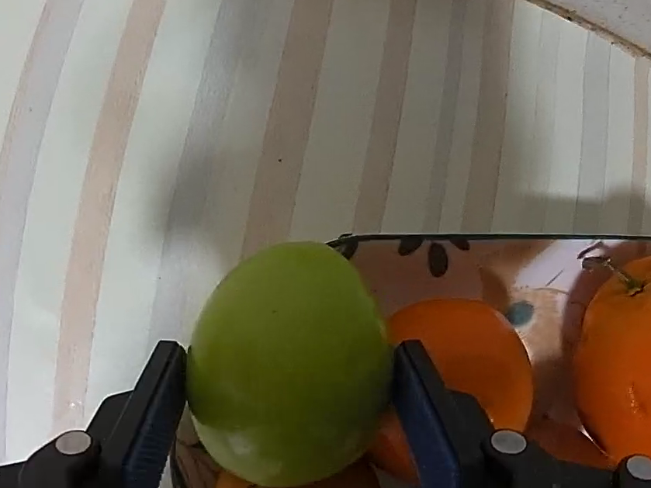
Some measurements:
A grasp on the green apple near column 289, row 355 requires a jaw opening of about 49mm.
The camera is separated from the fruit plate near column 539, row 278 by 167mm.
